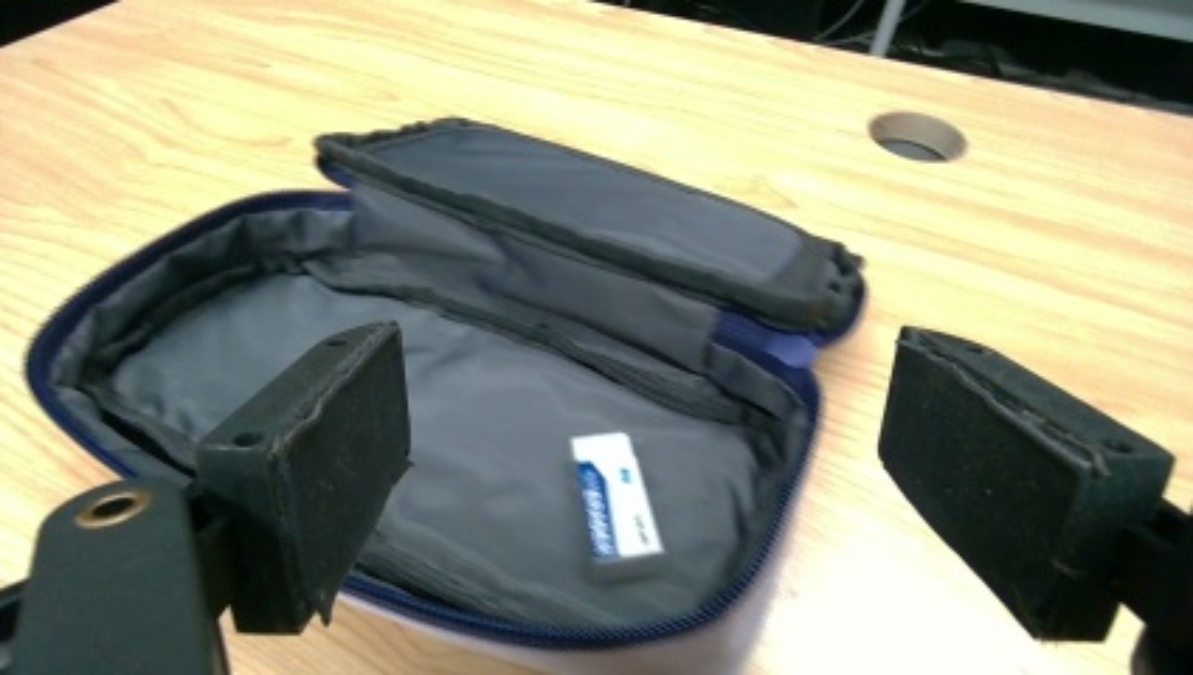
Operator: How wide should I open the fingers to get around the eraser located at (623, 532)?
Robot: Around 1.8 centimeters, I'd say.
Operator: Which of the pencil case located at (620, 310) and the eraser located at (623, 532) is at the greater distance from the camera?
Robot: That would be the pencil case.
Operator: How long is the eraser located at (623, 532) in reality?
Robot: About 4.3 centimeters, I think.
